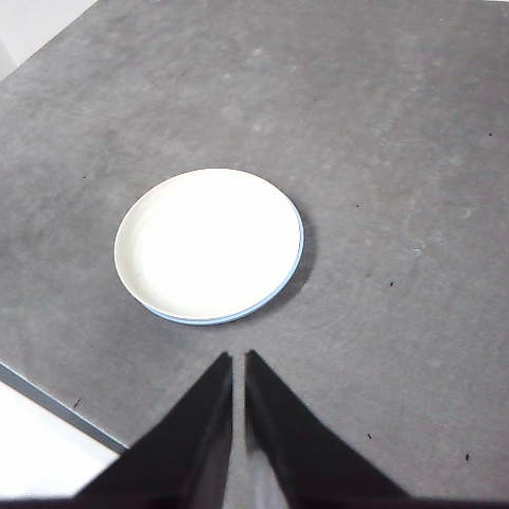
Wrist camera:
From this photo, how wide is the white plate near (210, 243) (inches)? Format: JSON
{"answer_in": 8}
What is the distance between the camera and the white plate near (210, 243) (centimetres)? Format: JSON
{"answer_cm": 54}
